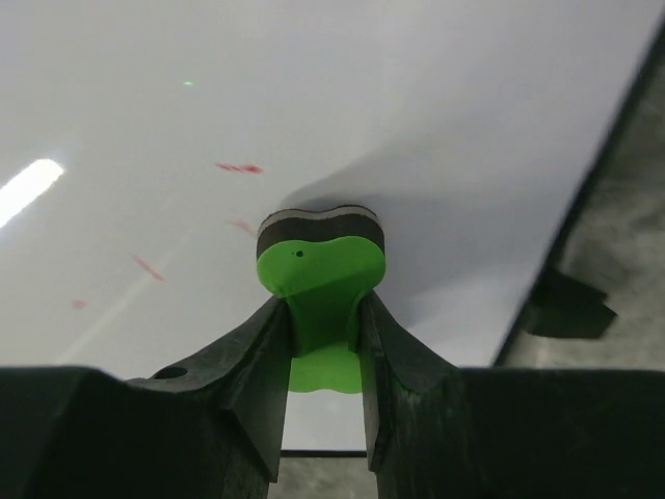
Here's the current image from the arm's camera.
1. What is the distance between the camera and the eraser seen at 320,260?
11.9 cm
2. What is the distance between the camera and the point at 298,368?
14.3 cm
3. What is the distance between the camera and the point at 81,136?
12.3 cm
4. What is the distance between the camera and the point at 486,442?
3.1 cm
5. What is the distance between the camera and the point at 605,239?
15.7 cm
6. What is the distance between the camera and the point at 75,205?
13.6 cm
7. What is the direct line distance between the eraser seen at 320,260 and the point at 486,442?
9.0 cm
